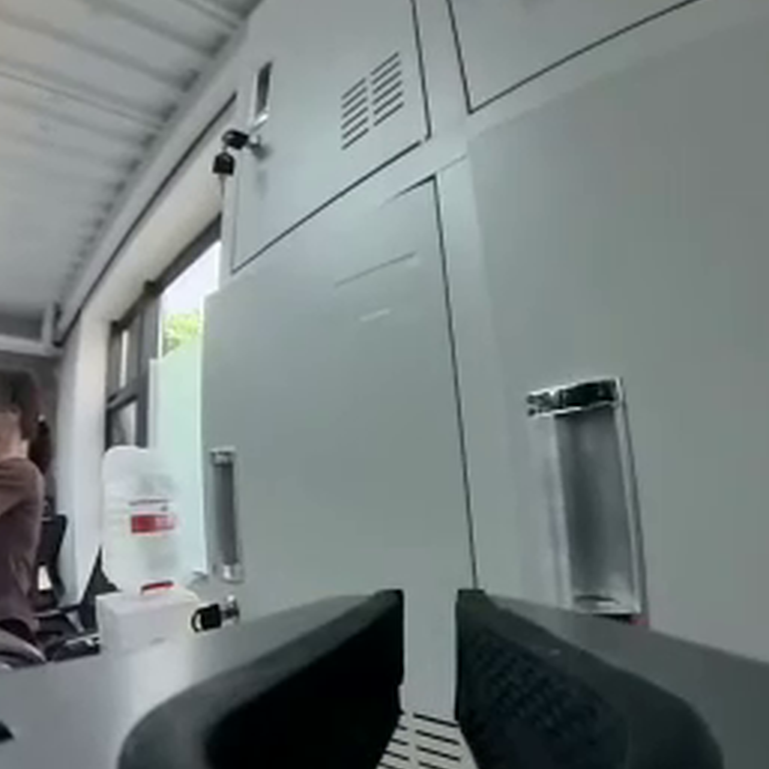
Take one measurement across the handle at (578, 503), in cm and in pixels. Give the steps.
Actual size ≈ 3.9 cm
Edge pixels: (546, 507), (636, 496)
Apparent size = √((636 - 546)² + (507 - 496)²) = 91 px
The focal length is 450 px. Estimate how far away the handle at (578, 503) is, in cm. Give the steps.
Depth = focal length × actual size / apparent size = 450 × 3.9 / 91 = 19.3 cm
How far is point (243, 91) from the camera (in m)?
0.49
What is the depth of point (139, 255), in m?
2.40
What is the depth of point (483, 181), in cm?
24.0
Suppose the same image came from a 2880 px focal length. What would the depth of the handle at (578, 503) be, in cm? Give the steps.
Depth = focal length × actual size / apparent size = 2880 × 3.9 / 91 = 123.4 cm
